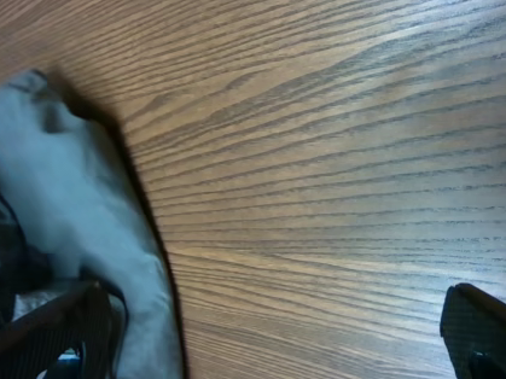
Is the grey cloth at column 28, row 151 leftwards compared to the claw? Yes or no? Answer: Yes
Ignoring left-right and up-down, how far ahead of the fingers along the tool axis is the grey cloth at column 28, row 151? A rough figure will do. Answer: Estimated 21 cm.
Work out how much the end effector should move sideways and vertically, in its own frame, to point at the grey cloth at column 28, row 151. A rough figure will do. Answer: You'd move 20 cm left and 5 cm down.
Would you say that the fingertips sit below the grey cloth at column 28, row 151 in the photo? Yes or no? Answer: Yes.
